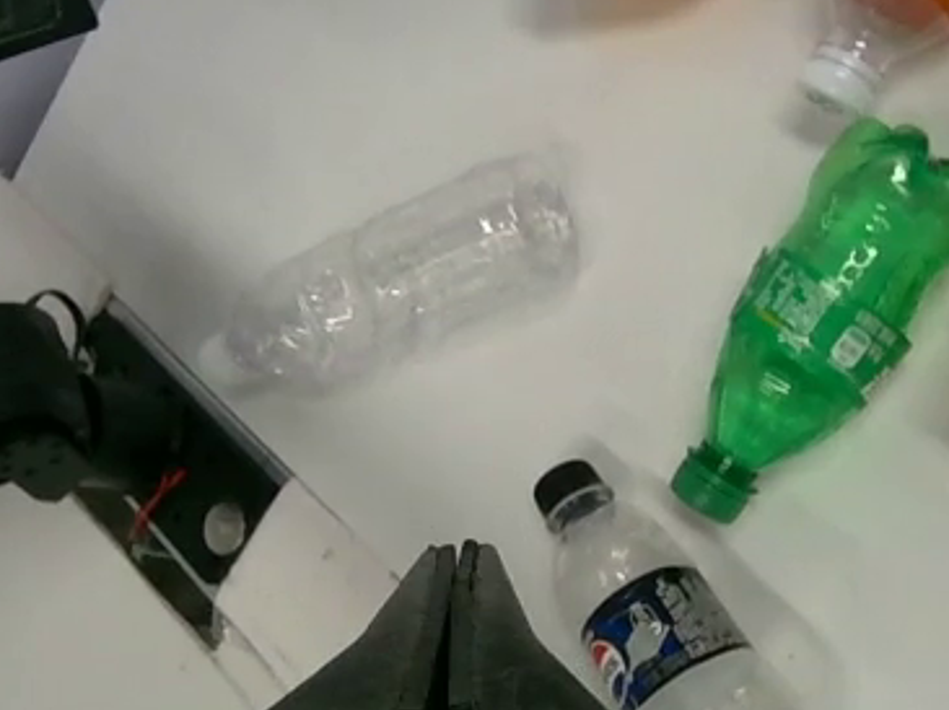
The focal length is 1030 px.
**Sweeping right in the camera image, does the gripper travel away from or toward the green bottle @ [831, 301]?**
Toward

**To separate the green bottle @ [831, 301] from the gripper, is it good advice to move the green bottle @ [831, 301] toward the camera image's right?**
Yes

